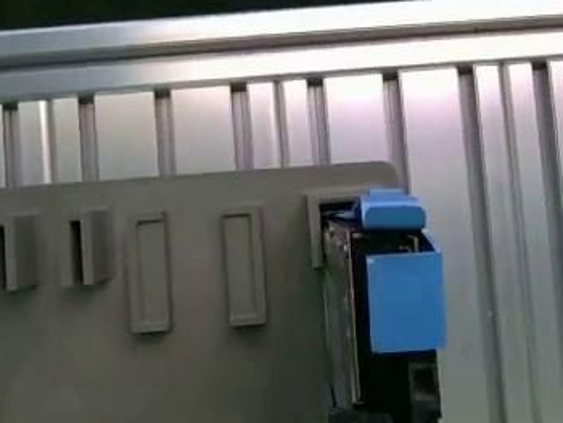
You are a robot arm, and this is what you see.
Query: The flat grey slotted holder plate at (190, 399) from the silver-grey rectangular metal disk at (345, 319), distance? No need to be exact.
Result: 16 centimeters
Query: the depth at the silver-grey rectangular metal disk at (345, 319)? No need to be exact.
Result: 19 centimeters
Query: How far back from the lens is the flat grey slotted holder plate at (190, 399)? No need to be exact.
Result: 33 centimeters
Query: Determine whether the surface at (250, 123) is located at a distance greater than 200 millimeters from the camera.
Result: yes
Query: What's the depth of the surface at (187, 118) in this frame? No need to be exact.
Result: 33 centimeters
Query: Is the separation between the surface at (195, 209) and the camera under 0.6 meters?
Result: yes
